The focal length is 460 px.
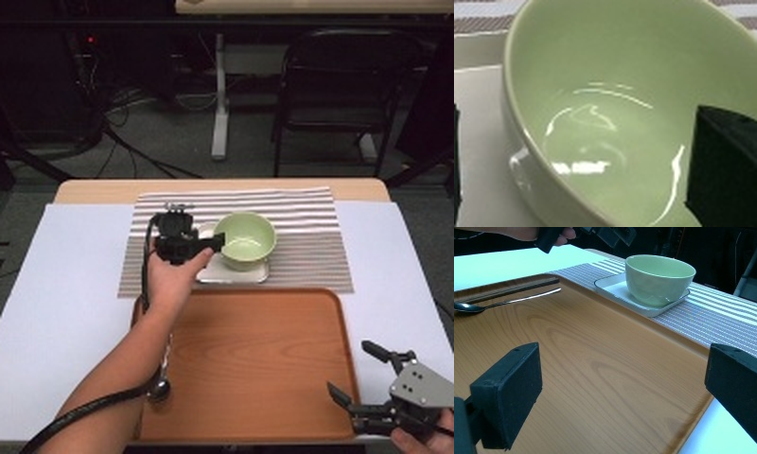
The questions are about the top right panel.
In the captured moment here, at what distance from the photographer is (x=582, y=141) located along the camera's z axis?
216 millimetres

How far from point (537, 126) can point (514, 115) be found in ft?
0.23

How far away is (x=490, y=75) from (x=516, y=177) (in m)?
0.07

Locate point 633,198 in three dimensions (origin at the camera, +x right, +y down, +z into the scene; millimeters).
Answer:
(12, 39, 212)

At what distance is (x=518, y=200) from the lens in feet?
0.62

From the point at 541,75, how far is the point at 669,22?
0.200 feet

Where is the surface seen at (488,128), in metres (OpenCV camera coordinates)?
(-0.053, 0.007, 0.203)

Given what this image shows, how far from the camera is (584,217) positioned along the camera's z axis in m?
0.13

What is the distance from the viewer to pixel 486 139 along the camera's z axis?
0.654 feet

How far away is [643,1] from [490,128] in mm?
86

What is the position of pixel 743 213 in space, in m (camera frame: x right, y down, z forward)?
(0.026, 0.019, 0.090)

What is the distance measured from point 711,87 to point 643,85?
30mm

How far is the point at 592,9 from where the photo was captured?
0.631 ft

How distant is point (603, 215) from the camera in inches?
5.04

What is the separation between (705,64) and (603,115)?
0.167 feet

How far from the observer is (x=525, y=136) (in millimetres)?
131

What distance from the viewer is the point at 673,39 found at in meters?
0.21

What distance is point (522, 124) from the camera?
132 millimetres
